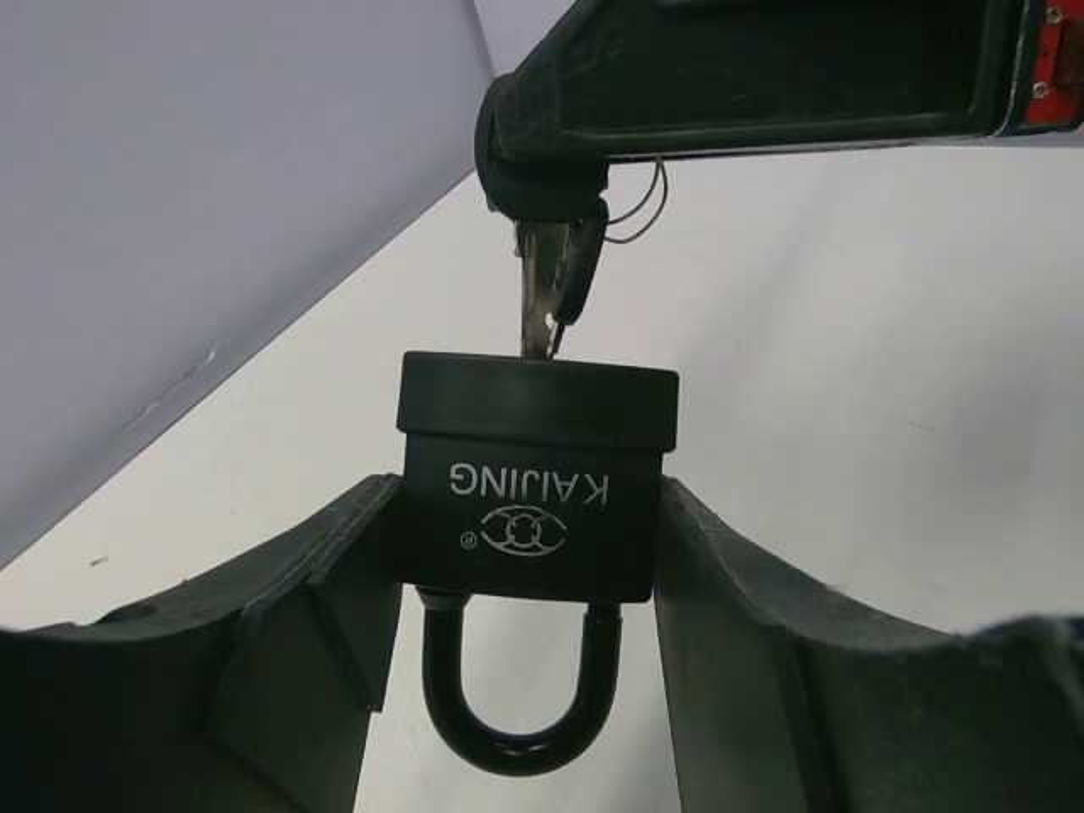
* **the black square KAIJING padlock span across:** 5.0 centimetres
* **the black square KAIJING padlock depth (from camera):** 13.0 centimetres
